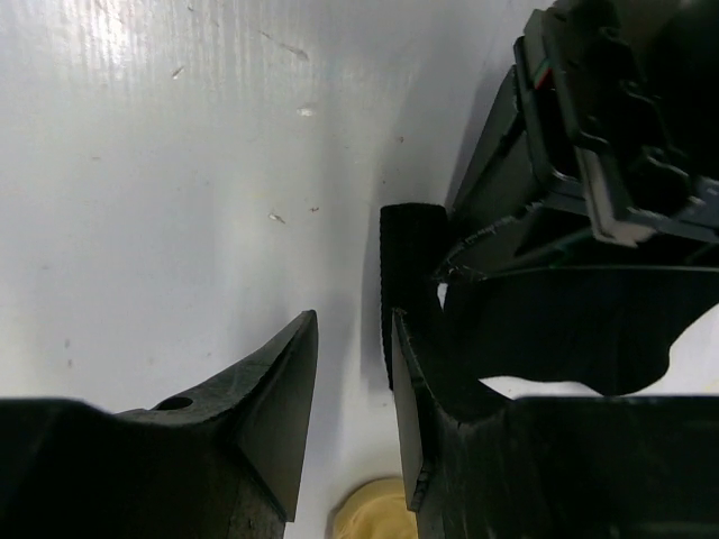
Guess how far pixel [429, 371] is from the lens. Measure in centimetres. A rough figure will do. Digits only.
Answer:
9
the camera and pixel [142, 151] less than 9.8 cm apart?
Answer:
no
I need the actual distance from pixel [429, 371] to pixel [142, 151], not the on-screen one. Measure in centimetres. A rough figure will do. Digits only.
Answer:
12
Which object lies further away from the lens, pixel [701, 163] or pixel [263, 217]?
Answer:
pixel [263, 217]
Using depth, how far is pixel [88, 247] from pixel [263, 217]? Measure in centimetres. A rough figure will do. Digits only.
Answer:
6
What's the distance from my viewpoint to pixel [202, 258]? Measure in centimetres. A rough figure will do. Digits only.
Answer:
16
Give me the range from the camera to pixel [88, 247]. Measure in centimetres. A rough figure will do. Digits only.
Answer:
15
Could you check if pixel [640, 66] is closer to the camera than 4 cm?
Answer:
no
